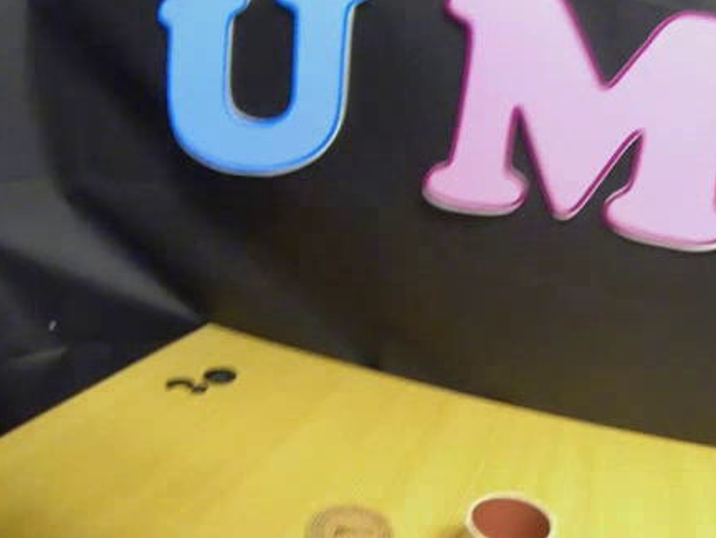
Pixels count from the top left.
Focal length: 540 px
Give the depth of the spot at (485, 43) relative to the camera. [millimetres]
523
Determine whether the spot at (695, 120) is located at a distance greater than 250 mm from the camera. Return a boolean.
true
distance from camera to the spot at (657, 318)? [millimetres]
557
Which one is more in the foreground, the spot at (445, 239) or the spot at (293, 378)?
spot at (445, 239)
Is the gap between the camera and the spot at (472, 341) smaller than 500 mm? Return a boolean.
false
